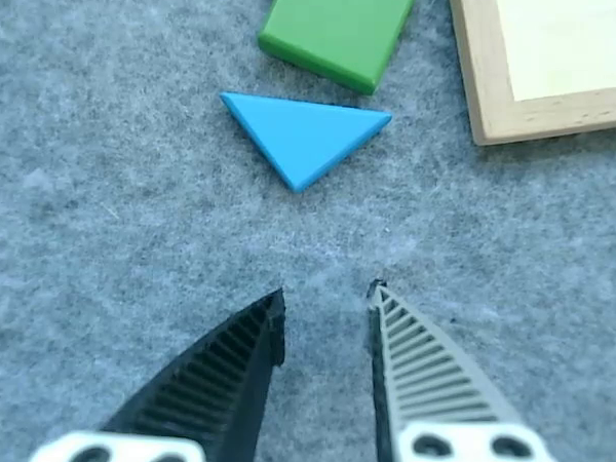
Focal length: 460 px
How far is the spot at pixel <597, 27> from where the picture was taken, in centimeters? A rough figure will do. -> Roughly 13 centimeters from the viewpoint.
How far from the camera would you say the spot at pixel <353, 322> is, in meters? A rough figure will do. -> Its depth is about 0.13 meters.
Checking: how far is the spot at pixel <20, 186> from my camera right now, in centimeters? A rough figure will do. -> About 13 centimeters from the camera.
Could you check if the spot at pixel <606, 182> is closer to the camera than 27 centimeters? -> Yes.
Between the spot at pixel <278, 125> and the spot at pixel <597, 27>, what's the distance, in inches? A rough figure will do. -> My estimate is 4 inches.
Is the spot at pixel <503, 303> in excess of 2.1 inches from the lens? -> Yes.
